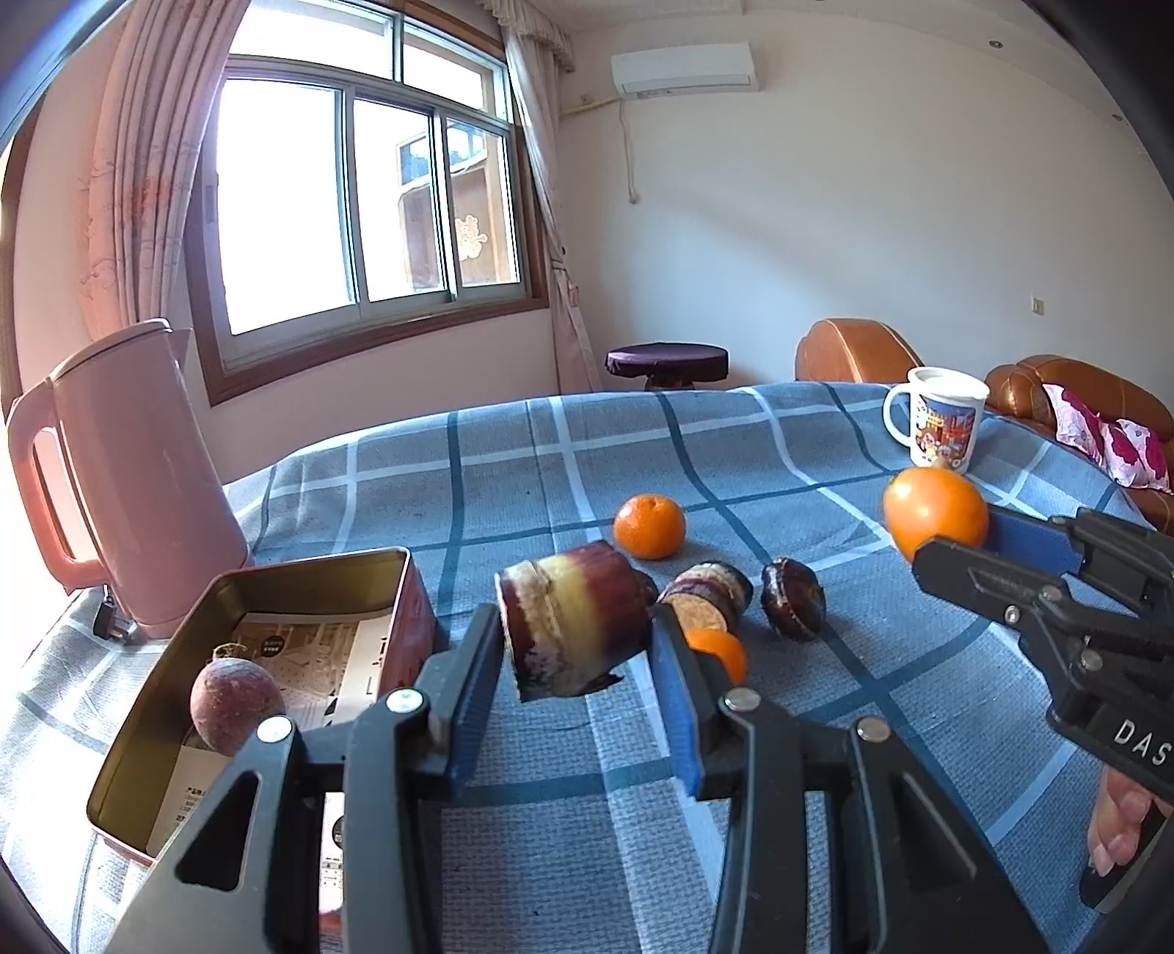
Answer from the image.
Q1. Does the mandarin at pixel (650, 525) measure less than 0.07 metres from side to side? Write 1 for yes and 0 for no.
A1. 1

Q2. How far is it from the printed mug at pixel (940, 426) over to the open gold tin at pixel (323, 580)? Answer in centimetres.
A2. roughly 54.5 centimetres

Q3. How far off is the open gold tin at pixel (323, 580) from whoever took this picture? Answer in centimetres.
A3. Its depth is about 24.3 centimetres.

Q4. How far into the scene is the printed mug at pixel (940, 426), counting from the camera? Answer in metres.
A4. Maybe 0.335 metres.

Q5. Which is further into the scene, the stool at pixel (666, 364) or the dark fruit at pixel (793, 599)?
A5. the stool

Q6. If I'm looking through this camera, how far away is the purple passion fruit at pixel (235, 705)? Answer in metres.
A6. The purple passion fruit at pixel (235, 705) sits about 0.139 metres away.

